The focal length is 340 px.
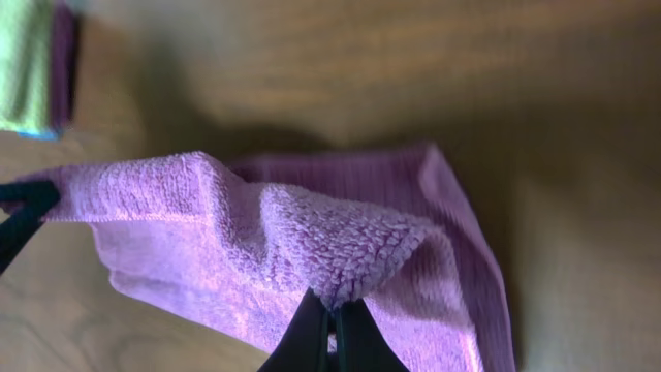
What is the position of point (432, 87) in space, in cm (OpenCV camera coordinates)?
(5.2, -4.8, 16.5)

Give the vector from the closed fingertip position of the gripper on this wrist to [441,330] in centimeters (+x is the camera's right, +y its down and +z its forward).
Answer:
(5.3, 3.2, 5.8)

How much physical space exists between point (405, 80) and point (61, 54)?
16.47 inches

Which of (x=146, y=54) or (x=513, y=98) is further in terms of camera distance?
(x=146, y=54)

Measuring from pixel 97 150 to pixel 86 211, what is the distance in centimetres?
17.8

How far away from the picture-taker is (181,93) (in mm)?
279

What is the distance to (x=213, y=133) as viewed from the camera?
0.838 ft

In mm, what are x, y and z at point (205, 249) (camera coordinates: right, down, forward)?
(-81, 43, 220)

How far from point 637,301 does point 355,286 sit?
4.47 inches

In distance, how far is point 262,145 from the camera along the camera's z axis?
227mm

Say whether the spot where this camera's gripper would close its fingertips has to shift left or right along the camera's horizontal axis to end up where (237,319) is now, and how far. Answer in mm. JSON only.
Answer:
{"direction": "left", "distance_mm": 60}

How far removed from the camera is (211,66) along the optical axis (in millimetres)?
258

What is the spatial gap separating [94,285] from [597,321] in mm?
428

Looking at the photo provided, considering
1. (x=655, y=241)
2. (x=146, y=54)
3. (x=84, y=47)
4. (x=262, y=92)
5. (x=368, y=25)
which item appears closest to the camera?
(x=655, y=241)

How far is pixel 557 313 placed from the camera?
13.5cm

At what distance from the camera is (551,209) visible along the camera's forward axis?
0.137m

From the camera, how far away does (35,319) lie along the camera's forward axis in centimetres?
45.5

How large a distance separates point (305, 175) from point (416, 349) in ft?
0.360

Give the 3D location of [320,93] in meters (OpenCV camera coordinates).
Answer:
(-0.004, -0.055, 0.202)

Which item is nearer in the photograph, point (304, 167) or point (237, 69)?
point (304, 167)

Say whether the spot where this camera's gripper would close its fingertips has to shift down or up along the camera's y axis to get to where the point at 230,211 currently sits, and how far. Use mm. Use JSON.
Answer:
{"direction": "up", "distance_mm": 21}

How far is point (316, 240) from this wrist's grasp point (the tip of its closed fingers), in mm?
21

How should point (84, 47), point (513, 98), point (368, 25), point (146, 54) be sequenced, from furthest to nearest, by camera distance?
point (84, 47) → point (146, 54) → point (368, 25) → point (513, 98)

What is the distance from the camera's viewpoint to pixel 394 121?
17.6 cm

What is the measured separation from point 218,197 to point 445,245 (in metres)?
0.119

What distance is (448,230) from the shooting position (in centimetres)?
15.5

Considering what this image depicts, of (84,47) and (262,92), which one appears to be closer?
(262,92)
